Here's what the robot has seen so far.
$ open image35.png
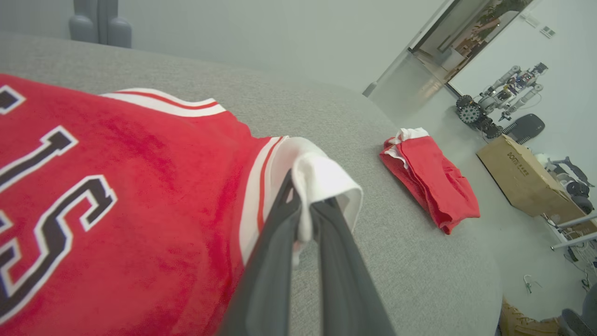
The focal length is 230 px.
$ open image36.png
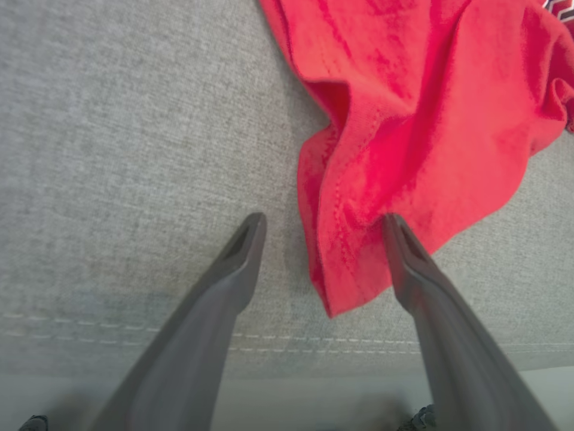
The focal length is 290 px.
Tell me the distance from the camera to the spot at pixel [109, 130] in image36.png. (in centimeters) Roughly 8.9 centimeters
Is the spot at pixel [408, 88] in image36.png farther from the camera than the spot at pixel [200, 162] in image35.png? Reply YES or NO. NO
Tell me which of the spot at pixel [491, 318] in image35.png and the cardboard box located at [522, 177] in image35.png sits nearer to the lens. The spot at pixel [491, 318] in image35.png
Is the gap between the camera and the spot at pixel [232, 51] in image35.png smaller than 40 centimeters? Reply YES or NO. NO
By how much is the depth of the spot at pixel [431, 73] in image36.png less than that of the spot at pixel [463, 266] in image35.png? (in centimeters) 18.2 centimeters
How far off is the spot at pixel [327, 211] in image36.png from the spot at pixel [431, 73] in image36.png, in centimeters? Roughly 8.0 centimeters
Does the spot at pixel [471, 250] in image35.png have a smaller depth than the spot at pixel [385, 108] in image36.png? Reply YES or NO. NO
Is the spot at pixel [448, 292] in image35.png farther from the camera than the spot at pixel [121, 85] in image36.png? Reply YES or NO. YES
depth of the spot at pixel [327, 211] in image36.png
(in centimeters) Roughly 10.3 centimeters
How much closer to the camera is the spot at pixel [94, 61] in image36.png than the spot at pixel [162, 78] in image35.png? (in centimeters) 18.0 centimeters
